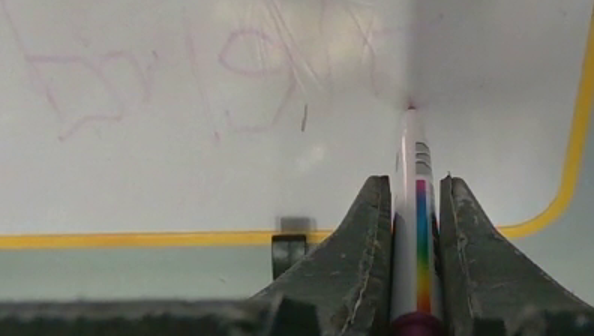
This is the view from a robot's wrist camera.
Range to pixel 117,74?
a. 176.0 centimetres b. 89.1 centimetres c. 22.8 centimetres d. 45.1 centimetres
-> c
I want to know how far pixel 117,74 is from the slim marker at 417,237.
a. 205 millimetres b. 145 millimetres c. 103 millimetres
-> b
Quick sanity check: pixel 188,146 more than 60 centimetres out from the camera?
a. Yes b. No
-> b
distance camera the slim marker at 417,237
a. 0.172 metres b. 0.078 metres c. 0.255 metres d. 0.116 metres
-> d
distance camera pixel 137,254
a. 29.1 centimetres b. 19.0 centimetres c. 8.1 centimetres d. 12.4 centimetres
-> a
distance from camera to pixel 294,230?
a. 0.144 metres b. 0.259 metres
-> b
